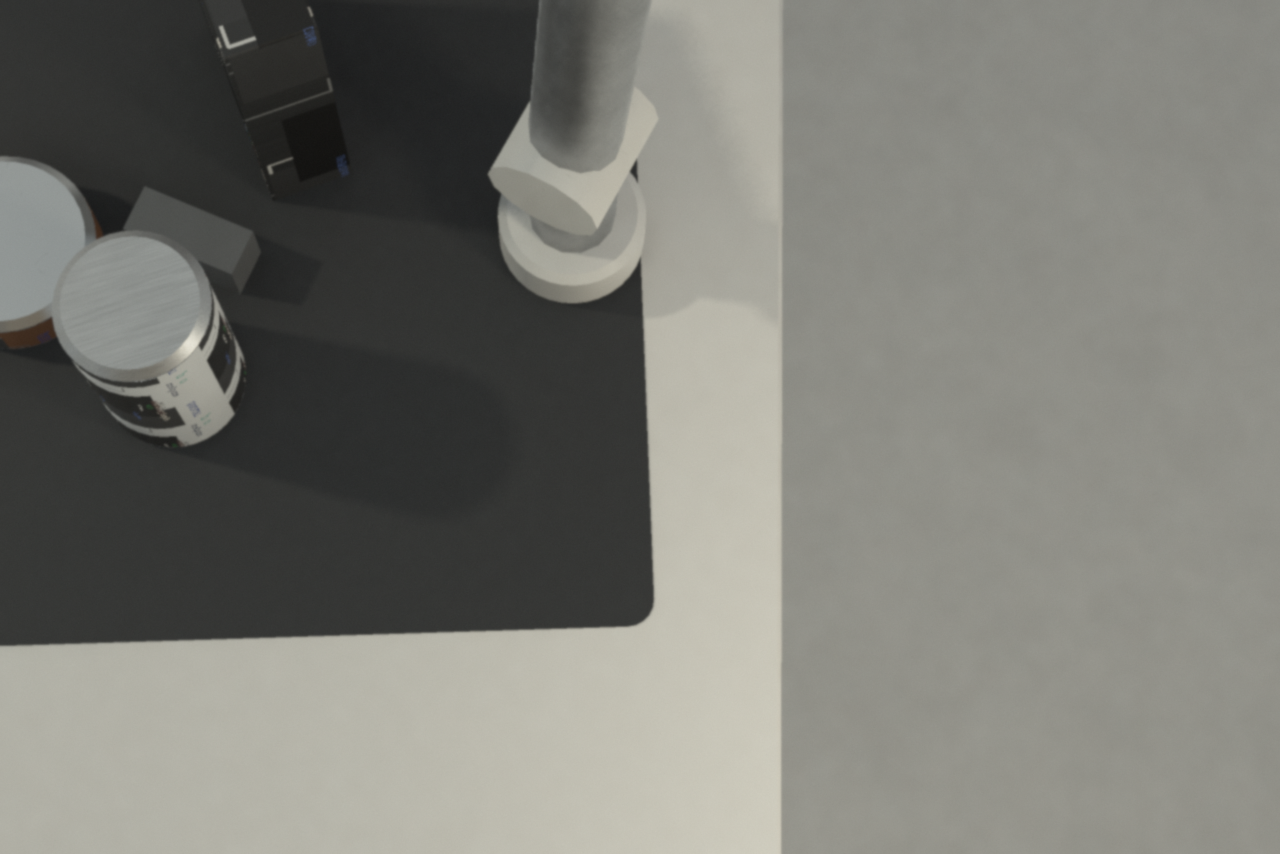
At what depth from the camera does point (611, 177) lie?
3.224 feet

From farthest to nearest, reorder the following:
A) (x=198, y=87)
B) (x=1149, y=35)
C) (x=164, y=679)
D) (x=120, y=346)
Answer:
1. (x=1149, y=35)
2. (x=198, y=87)
3. (x=164, y=679)
4. (x=120, y=346)

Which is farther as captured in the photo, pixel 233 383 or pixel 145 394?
pixel 233 383

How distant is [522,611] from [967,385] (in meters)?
0.818

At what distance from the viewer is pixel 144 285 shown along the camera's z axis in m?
0.973

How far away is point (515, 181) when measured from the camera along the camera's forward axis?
985 millimetres

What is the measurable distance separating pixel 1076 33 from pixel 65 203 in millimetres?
1050

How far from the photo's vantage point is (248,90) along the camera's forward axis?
985 mm

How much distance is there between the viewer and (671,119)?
1.131 m

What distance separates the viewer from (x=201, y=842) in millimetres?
1038

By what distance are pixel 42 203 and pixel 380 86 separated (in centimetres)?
17.1

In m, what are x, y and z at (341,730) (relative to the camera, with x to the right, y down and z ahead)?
(-0.135, 0.137, 1.052)

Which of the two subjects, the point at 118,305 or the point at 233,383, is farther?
the point at 233,383

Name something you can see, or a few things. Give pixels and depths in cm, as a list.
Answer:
- can (150, 337): 96.7 cm

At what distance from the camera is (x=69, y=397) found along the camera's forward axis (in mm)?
1085

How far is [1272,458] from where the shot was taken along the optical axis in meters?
1.810

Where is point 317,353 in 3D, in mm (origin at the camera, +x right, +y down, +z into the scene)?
(-151, -34, 1095)

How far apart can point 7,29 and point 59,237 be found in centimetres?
12.9
